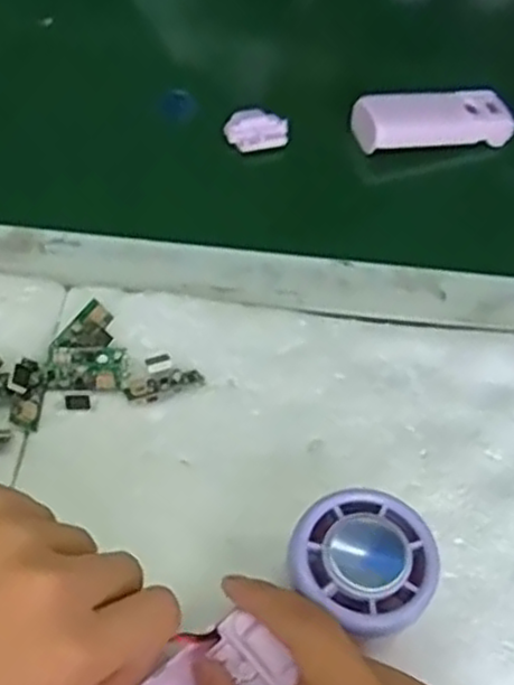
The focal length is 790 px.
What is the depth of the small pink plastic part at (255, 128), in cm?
51.7
